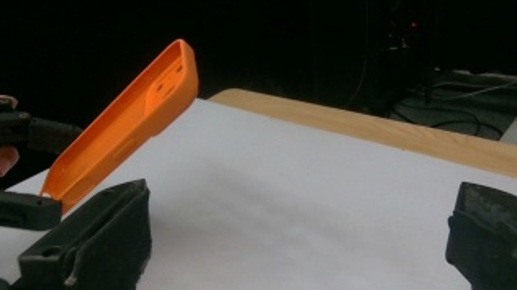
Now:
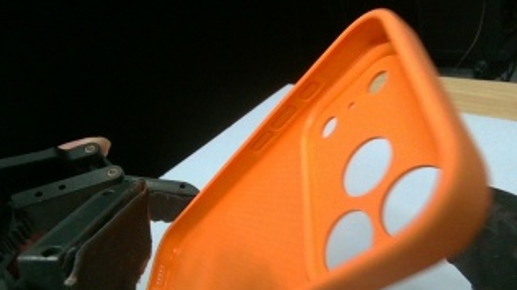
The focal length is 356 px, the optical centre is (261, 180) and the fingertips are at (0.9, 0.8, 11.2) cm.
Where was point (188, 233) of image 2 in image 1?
[76, 157]
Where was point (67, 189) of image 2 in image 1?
out of view
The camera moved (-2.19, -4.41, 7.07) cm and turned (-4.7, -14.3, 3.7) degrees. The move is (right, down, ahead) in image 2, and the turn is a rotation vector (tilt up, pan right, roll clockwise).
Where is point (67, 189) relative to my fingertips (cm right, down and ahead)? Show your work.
In image 1: out of view, so can't triangulate
Depth by eye ~ 16.4 cm
Right of the camera = (x - centre x) * depth / focal length = (67 - 261) * 16.4 / 356 = -8.9 cm
Down from the camera = (y - centre y) * depth / focal length = (189 - 180) * 16.4 / 356 = 0.4 cm
Offset = (right, down, depth) - fingertips = (-8.9, 0.4, 16.4) - (0.9, 0.8, 11.2) = (-9.8, -0.4, 5.2) cm
Is that point where the fingertips would close? no
